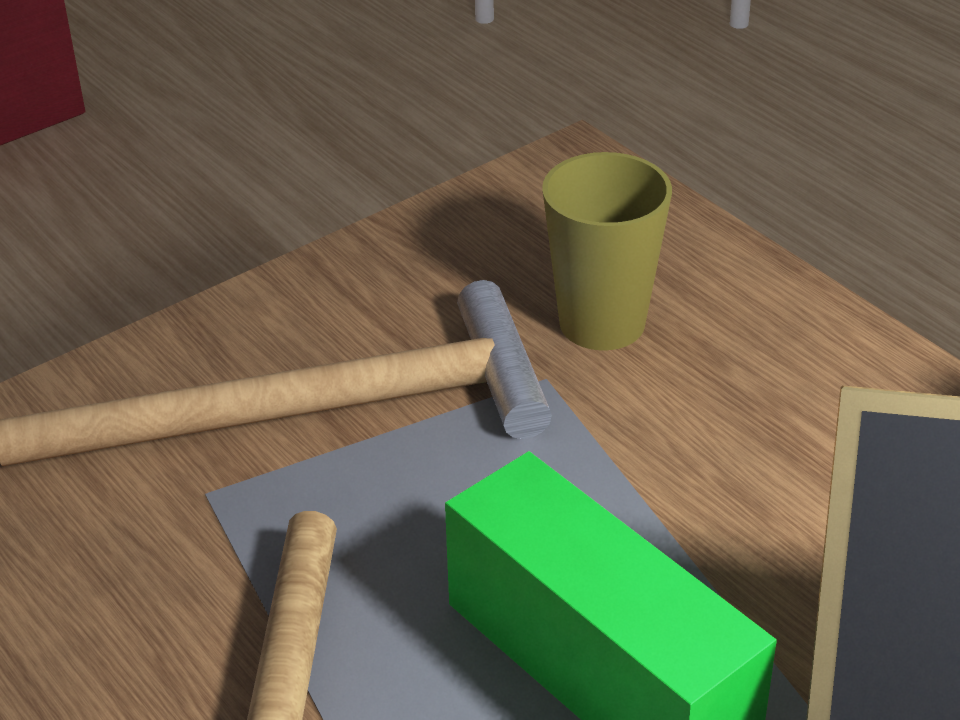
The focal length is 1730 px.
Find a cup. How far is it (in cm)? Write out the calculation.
Pixel: (602, 253)
Edge pixels: (576, 344), (614, 152)
Size in pixels = sqrt((614 - 576)**2 + (344 - 152)**2) = 196 px
Real size ~ 11.2 cm
Depth = focal length * real size / size in pixels = 1730 * 11.2 / 196 = 98.9 cm
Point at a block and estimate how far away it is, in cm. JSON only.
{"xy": [597, 605], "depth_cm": 75.4}
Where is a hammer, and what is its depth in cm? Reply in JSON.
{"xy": [304, 391], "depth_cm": 94.3}
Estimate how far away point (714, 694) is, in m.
0.72
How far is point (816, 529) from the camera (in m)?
0.89
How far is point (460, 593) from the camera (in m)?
0.83
